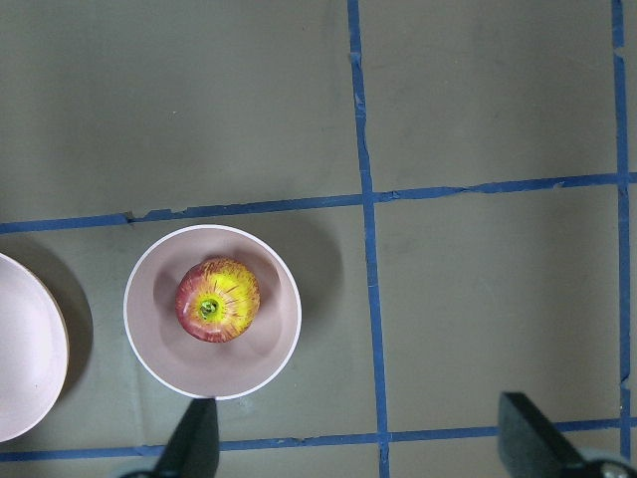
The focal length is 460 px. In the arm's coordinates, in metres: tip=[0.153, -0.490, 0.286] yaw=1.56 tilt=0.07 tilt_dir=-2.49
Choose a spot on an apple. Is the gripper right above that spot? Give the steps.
Apple: at (217, 299)
Going straight down, the gripper lands at: (348, 289)
Error right in the picture ≈ -0.110 m
Error up in the picture ≈ 0.002 m
Picture right, in the arm's axes = (cos(yaw), sin(yaw)) = (cos(1.56), sin(1.56)) = (0.011, 1.000)
Picture up, in the arm's axes = (-sin(yaw), cos(yaw)) = (-1.000, 0.011)
Move = error right × picture right + error up × picture up = -0.110 × (0.011, 1.000) + 0.002 × (-1.000, 0.011) = (-0.003, -0.110) m
New position = tip + move = (0.153, -0.490) + (-0.003, -0.110) = (0.150, -0.600) m
Distance to move = √((-0.003)² + (-0.110)²) = 0.110 m
Lined up (within 0.02 m)? 0.110 ≥ 0.02, so no
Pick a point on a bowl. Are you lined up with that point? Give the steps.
Bowl: at (34, 341)
Going straight down, the gripper lands at: (348, 289)
Error right in the picture ≈ -0.314 m
Error up in the picture ≈ -0.049 m
Picture right, in the arm's axes = (cos(yaw), sin(yaw)) = (cos(1.56), sin(1.56)) = (0.011, 1.000)
Picture up, in the arm's axes = (-sin(yaw), cos(yaw)) = (-1.000, 0.011)
Move = error right × picture right + error up × picture up = -0.314 × (0.011, 1.000) + (-0.049) × (-1.000, 0.011) = (0.046, -0.315) m
New position = tip + move = (0.153, -0.490) + (0.046, -0.315) = (0.199, -0.805) m
Distance to move = √(0.046² + (-0.315)²) = 0.318 m
Lined up (within 0.02 m)? 0.318 ≥ 0.02, so no
